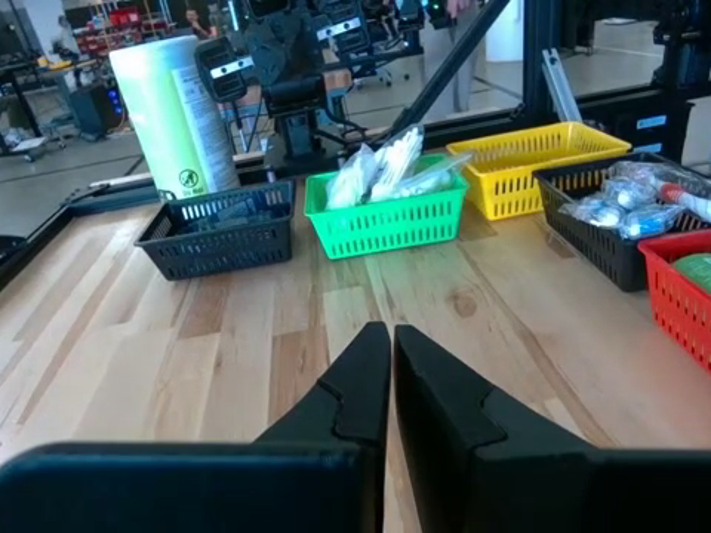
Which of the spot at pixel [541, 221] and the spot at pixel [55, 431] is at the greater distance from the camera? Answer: spot at pixel [541, 221]
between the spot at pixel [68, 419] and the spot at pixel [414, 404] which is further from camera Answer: spot at pixel [68, 419]
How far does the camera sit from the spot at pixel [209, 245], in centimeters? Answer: 46.2
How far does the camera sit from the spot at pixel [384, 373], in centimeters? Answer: 8.0
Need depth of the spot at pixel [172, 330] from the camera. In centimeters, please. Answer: 41.1
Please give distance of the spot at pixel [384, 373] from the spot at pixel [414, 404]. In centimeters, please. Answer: 0.9
